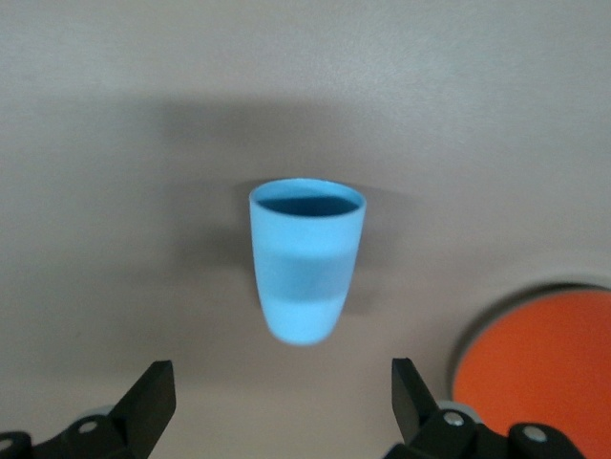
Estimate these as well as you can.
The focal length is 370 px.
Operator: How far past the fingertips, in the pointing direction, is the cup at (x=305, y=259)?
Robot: About 67 millimeters.
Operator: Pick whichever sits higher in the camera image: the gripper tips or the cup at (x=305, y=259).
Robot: The cup at (x=305, y=259).
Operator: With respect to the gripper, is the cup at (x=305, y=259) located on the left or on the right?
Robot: Right.
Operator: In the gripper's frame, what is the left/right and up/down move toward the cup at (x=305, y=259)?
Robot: 10 millimeters right; 35 millimeters up.
